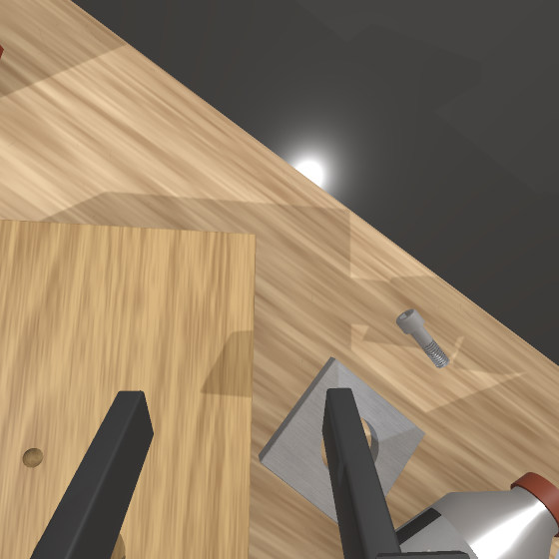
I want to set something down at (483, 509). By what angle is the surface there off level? 74 deg
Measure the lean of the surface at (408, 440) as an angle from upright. 90 deg
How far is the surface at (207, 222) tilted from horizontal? 0 deg
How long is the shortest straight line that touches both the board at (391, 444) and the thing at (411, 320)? 1.6 inches
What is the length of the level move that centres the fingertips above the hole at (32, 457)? 3.2 inches
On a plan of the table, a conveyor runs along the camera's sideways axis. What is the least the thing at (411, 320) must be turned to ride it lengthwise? 51 deg
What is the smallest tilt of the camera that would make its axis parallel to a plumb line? 12 deg
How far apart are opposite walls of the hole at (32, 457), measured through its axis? 0.3 inches
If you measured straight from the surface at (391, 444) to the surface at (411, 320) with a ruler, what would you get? 3.1 inches
